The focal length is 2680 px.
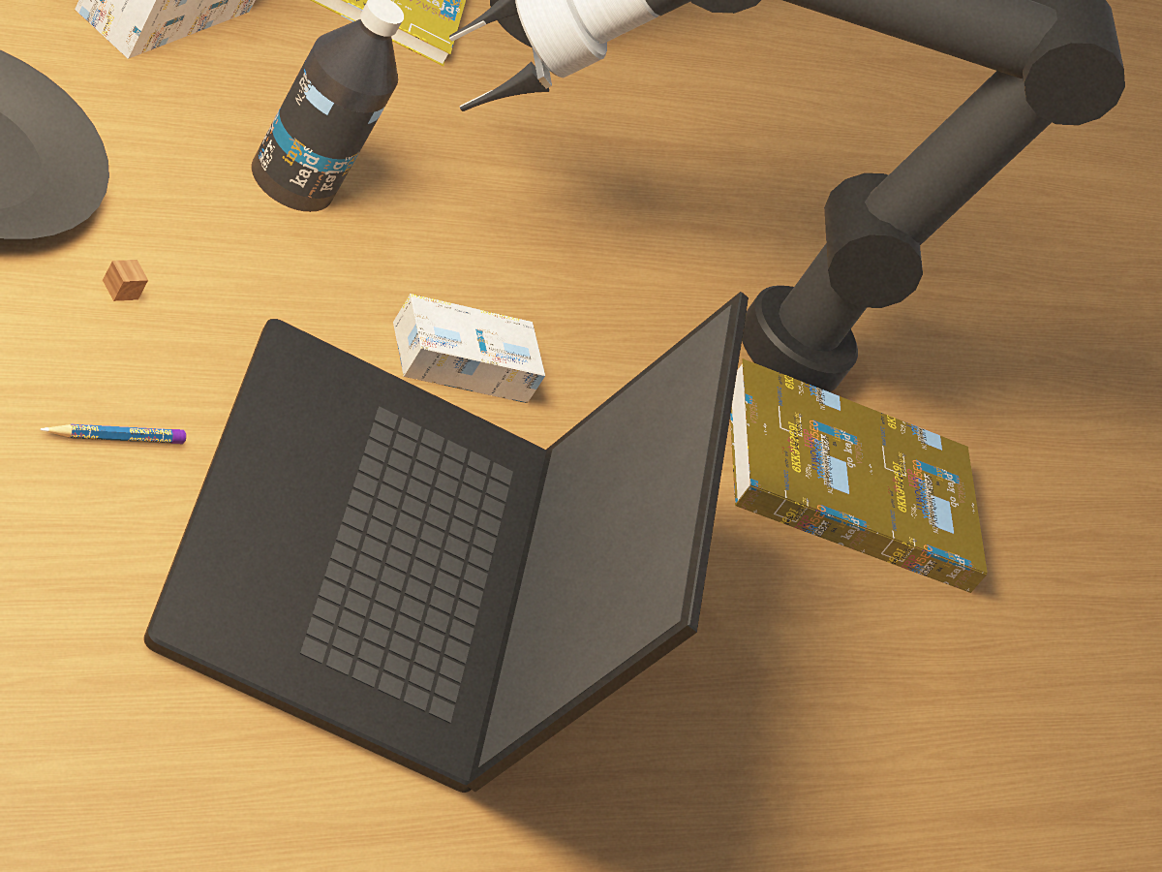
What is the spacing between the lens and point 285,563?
1.809 meters

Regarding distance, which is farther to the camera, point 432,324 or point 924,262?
point 924,262

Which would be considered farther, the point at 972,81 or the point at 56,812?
the point at 972,81

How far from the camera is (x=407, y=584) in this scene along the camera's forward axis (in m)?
1.851

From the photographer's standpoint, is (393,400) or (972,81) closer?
(393,400)

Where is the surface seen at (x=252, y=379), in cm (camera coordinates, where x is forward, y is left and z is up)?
(191.8, 23.5, 4.1)

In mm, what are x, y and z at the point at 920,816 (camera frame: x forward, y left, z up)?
(1958, -248, -278)

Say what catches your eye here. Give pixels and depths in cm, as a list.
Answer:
- cube [125, 280]: 191.2 cm
- book [855, 477]: 215.8 cm

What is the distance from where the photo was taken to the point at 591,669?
1.707 m

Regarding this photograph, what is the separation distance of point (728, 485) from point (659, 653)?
0.474 m

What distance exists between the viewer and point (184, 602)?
5.718 feet

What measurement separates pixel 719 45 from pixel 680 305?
41.9cm

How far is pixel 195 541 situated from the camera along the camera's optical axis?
5.853 ft

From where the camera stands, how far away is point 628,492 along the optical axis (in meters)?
1.839

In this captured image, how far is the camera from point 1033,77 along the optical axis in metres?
2.030

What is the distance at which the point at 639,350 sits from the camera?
2.179m

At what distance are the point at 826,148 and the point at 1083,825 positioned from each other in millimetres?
767

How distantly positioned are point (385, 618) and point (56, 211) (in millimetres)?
396
